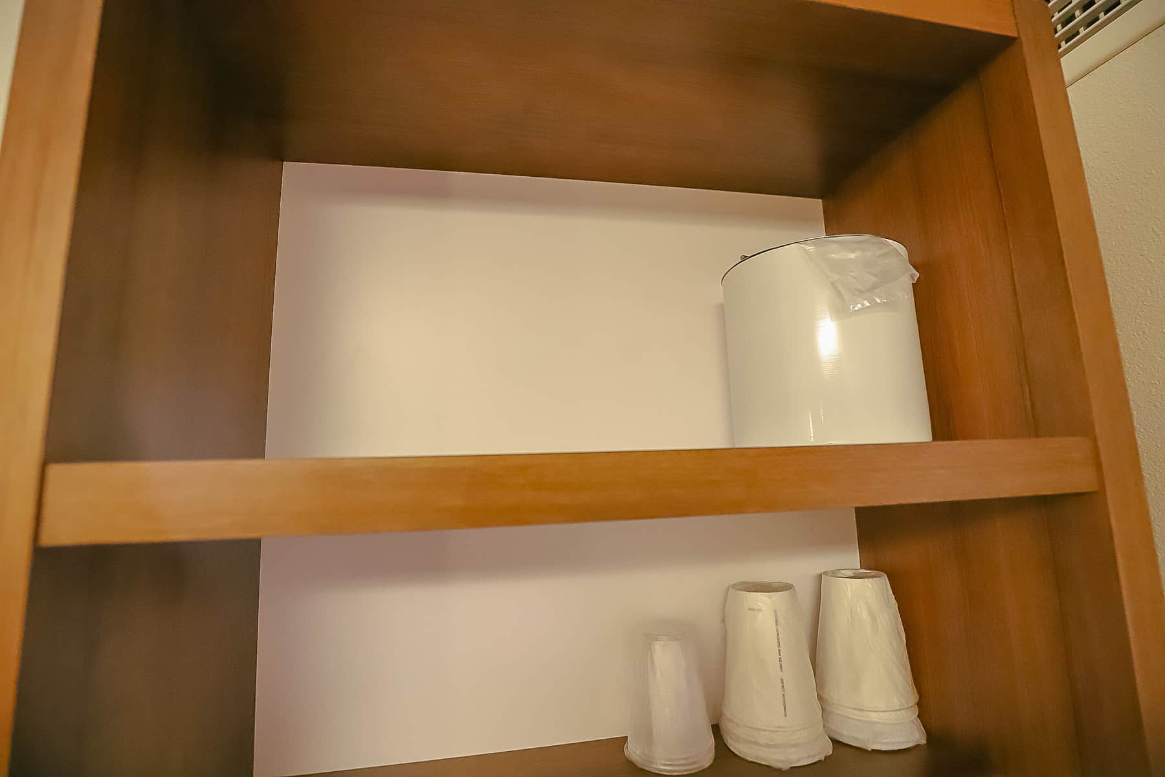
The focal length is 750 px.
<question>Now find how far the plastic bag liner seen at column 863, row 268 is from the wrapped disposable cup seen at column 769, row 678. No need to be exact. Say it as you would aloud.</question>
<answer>thirty-two centimetres</answer>
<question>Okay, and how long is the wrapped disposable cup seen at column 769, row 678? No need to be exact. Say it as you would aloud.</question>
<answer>fourteen centimetres</answer>
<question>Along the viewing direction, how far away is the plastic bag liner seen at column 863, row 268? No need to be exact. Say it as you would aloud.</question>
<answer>fifty-five centimetres</answer>
